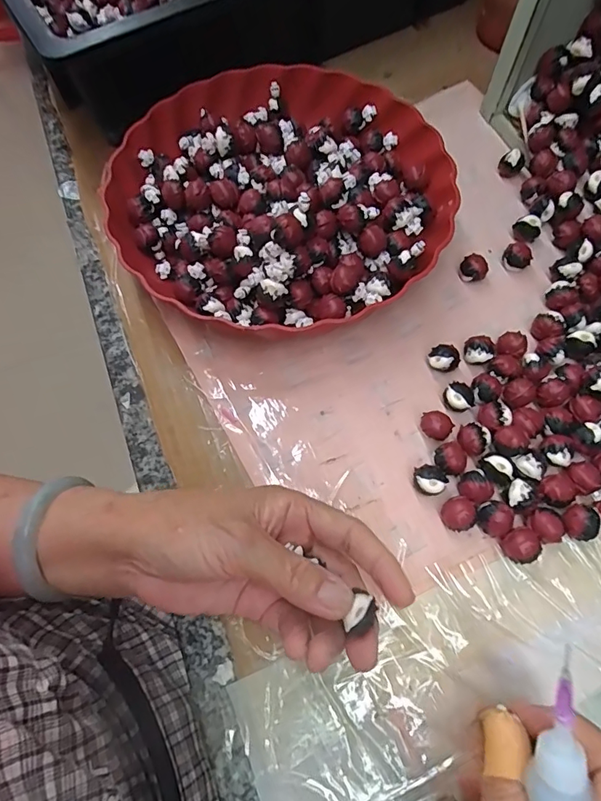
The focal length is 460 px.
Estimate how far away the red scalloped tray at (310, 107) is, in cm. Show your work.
Opposite edges: (101, 195), (461, 197)
Real span ≈ 27.2 cm
Span in pixels = √((461 − 101)² + (197 − 195)²) = 360 px
Distance = focal length × real span ÷ span in pixels = 460 × 27.2 ÷ 360 = 34.8 cm
